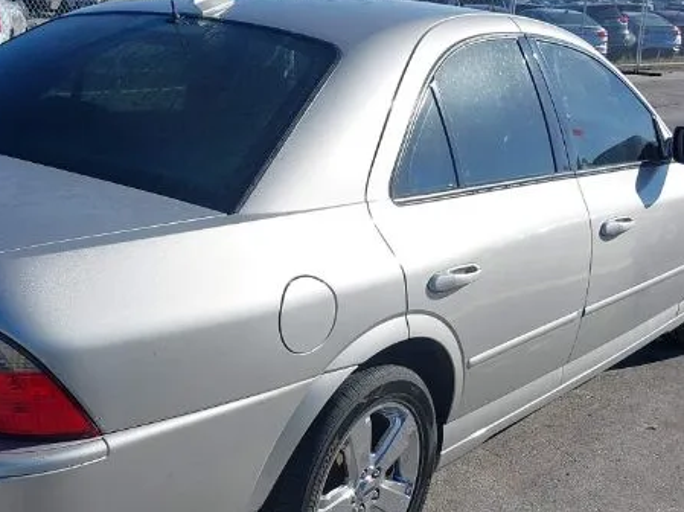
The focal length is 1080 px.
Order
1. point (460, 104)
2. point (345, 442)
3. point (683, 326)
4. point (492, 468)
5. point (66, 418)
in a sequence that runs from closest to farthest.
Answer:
1. point (66, 418)
2. point (345, 442)
3. point (460, 104)
4. point (492, 468)
5. point (683, 326)

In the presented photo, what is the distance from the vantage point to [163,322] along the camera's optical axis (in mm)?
2288

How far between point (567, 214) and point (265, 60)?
4.08 feet

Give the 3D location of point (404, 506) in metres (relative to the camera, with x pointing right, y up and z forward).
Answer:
(0.19, -0.76, 3.25)

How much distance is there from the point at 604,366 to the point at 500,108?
1331 millimetres

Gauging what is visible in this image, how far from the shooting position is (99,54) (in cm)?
344

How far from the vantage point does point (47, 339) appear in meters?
2.10

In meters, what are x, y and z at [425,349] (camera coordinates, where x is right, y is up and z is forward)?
(0.24, -0.28, 3.19)

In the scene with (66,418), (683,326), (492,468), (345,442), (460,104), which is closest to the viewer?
(66,418)

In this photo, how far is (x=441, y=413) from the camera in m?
3.40

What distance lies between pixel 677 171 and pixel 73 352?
3.37 meters

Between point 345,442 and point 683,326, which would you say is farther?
point 683,326

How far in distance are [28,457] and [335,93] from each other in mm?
1413

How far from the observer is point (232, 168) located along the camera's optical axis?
281 cm

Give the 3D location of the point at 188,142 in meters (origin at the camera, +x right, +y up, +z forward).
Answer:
(-0.42, 0.31, 2.93)

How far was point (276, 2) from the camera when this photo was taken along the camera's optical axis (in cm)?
363

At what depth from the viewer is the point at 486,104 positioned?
364 centimetres

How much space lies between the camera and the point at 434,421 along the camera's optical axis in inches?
129

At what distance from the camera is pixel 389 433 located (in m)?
3.13

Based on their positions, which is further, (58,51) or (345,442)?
(58,51)

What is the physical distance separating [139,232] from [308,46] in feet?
3.50

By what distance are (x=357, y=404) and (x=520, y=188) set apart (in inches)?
45.1
